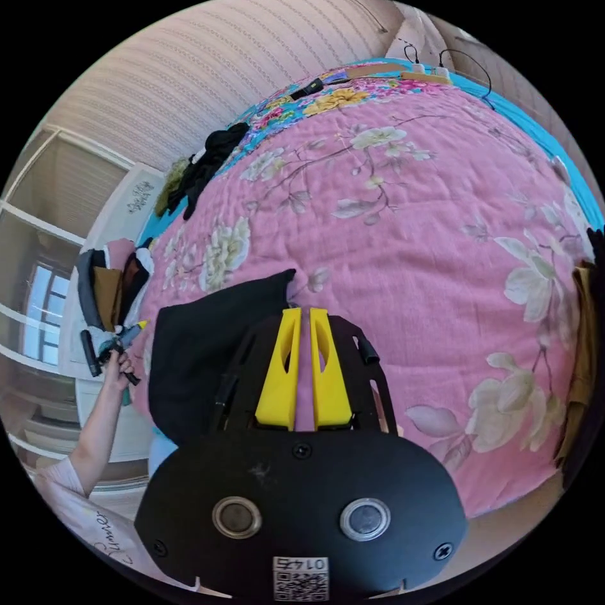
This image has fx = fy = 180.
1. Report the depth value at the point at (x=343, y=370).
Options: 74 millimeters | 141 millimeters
74 millimeters
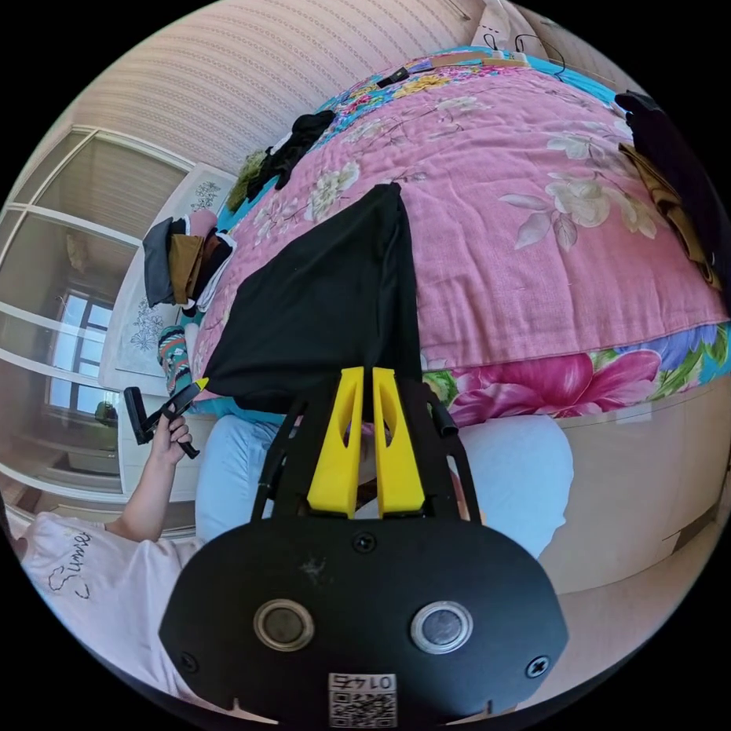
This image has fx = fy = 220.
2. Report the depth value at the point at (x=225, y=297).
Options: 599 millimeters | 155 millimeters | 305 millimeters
599 millimeters
